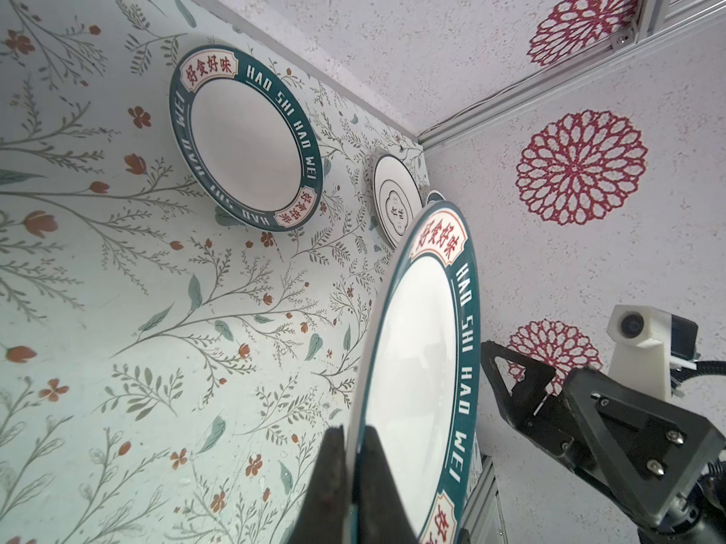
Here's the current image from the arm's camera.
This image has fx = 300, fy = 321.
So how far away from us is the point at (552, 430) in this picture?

about 10.6 inches

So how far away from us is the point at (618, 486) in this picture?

about 7.4 inches

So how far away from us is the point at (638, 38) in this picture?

about 21.3 inches

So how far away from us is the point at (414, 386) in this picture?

about 6.9 inches

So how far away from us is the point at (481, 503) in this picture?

about 25.5 inches

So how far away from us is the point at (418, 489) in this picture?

about 6.7 inches

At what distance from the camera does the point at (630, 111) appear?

about 22.8 inches

